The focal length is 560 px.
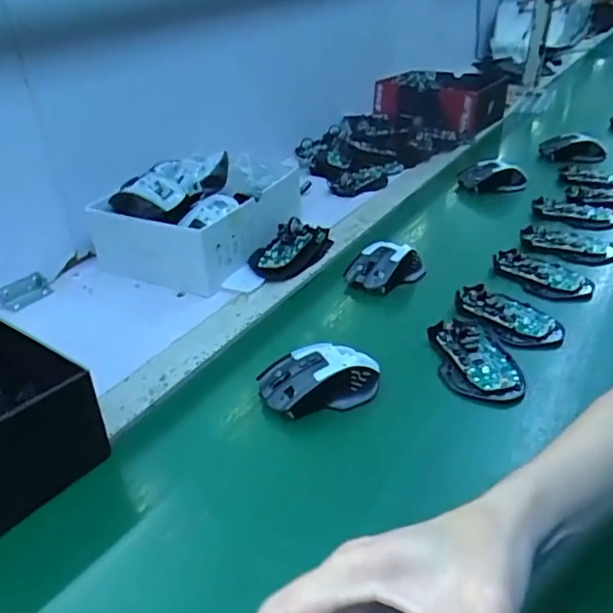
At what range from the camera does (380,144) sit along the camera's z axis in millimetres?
1078

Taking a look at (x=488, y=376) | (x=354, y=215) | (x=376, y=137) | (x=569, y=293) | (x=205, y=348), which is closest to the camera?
(x=488, y=376)

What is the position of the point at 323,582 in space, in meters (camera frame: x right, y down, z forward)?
(0.006, 0.100, 0.200)

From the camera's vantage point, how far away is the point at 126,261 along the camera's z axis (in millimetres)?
730

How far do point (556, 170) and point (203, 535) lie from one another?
835 millimetres

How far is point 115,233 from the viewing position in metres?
0.706

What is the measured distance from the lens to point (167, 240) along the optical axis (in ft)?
2.178

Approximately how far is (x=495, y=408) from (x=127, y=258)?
484 millimetres

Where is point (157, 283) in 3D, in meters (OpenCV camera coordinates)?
(-0.191, -0.030, 0.714)

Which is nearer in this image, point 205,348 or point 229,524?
point 229,524

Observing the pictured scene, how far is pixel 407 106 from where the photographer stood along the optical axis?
1249mm

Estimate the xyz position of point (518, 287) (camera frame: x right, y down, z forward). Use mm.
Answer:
(247, -22, 663)

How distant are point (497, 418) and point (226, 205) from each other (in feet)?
1.360

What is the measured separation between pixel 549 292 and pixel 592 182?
0.362 m

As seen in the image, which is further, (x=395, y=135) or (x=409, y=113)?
(x=409, y=113)

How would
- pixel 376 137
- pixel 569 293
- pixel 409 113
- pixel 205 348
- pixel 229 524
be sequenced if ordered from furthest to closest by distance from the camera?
pixel 409 113, pixel 376 137, pixel 569 293, pixel 205 348, pixel 229 524

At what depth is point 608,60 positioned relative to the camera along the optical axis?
209.8 centimetres

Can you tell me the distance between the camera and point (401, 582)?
0.667 feet

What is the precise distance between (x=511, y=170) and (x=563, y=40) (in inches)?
41.19

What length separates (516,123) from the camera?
1.329m

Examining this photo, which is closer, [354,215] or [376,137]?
[354,215]

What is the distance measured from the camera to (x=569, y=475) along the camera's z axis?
0.286 meters

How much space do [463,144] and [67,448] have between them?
980mm
